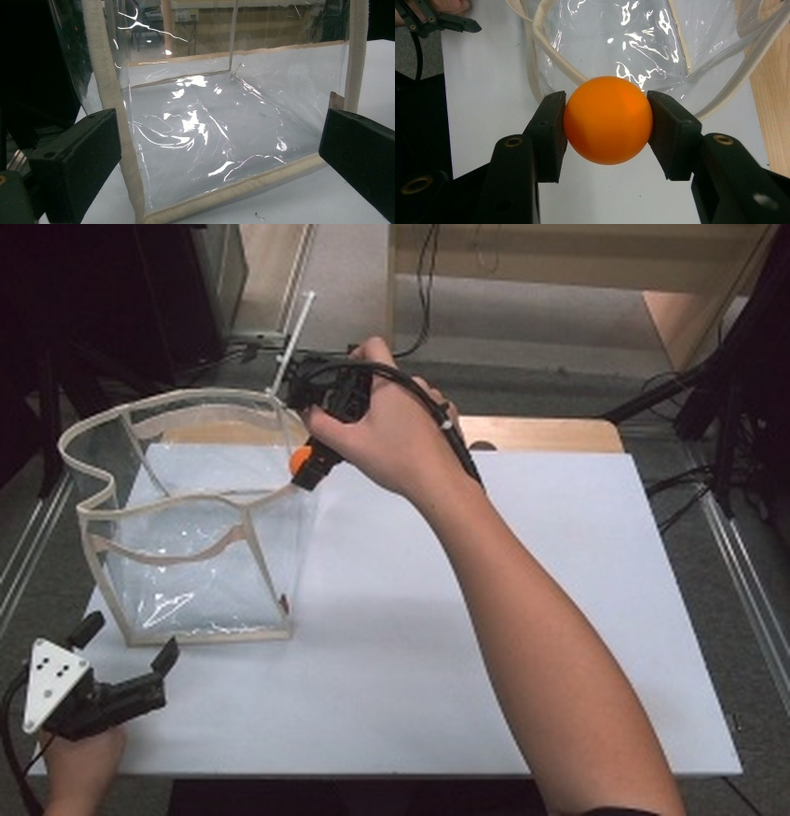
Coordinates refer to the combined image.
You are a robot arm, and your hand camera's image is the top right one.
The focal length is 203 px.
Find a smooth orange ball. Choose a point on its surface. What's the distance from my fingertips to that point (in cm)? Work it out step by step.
Where the fingertips would meet: pixel (607, 123), depth ≈ 11.2 cm
Smooth orange ball: pixel (607, 120), depth ≈ 8.7 cm
Ahead = object depth - fingertip depth = 8.7 - 11.2 = -2.5 cm
Right of the fingertips ≈ -0.2 cm
Down from the fingertips ≈ -0.3 cm
Straight-line distance = sqrt(ahead^2 + right^2 + down^2) = sqrt((-2.5)^2 + (-0.2)^2 + (-0.3)^2) = 2.5 cm
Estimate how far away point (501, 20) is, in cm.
34.7
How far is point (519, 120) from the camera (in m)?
0.33
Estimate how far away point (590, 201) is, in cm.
31.7
